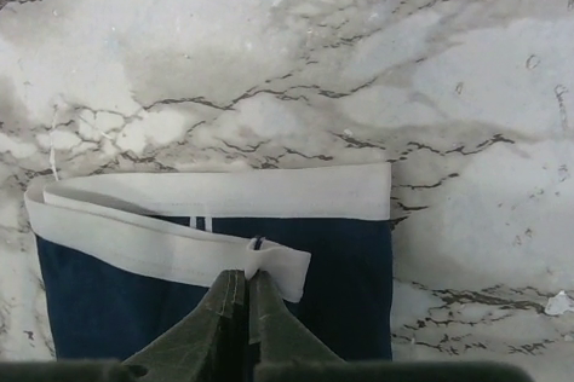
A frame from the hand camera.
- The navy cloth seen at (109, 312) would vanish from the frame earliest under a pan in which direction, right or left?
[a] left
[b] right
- b
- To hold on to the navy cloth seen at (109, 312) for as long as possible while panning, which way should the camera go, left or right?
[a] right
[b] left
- b
